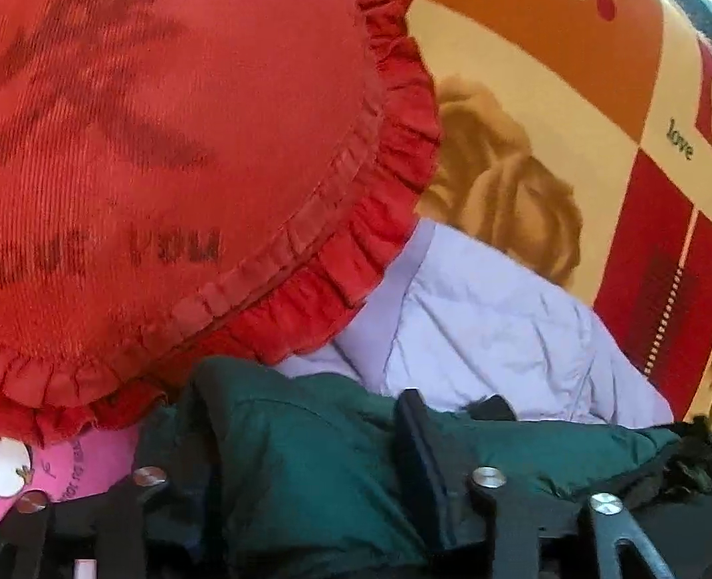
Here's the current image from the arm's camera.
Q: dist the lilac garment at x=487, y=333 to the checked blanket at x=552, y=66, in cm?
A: 24.7 centimeters.
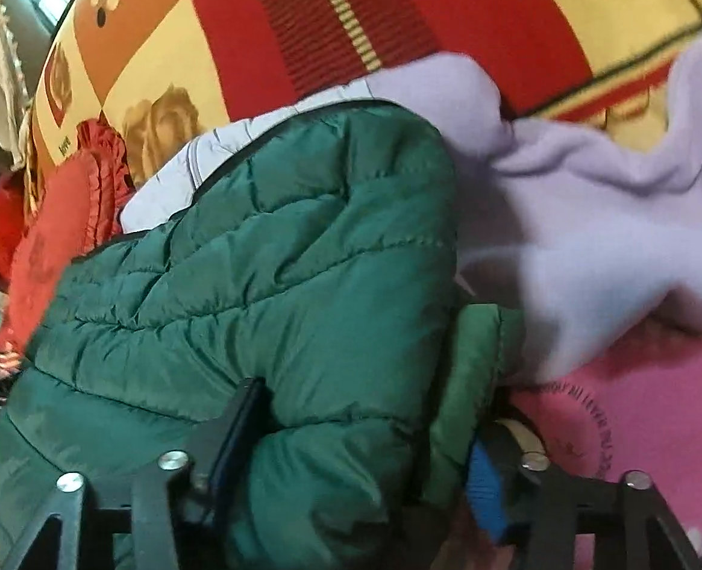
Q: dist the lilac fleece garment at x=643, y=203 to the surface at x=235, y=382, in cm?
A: 22.2 centimeters.
